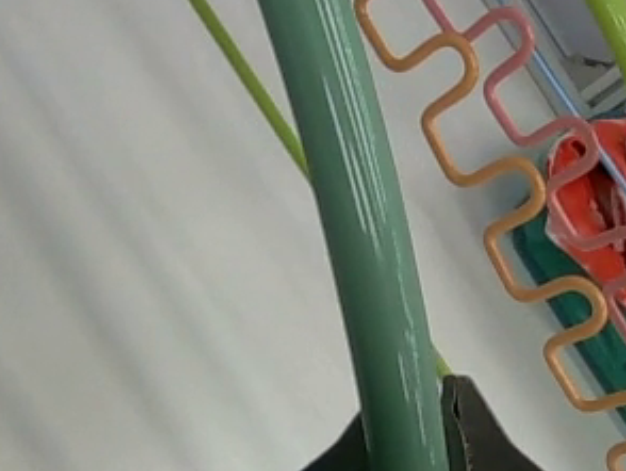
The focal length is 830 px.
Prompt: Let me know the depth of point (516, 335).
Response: 29.2 in

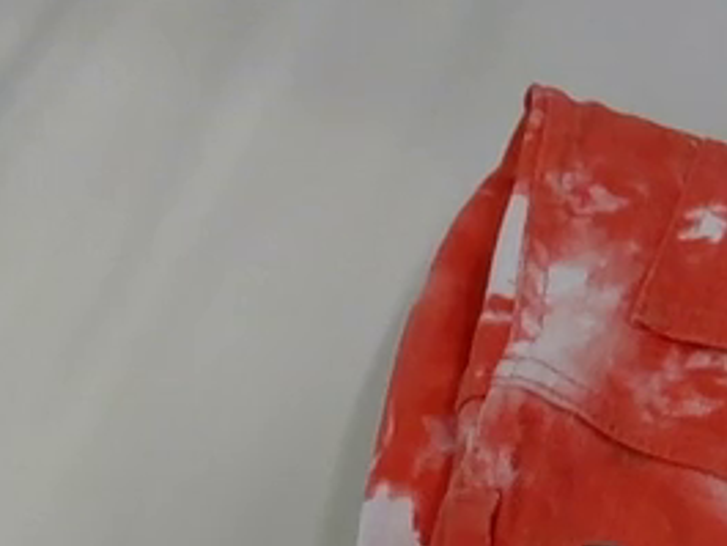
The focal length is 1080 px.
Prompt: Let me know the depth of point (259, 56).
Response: 24.1 in

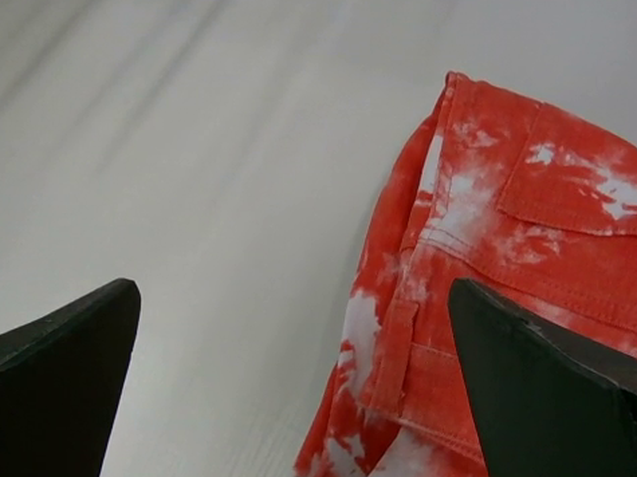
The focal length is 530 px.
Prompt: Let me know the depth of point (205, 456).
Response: 15.3 in

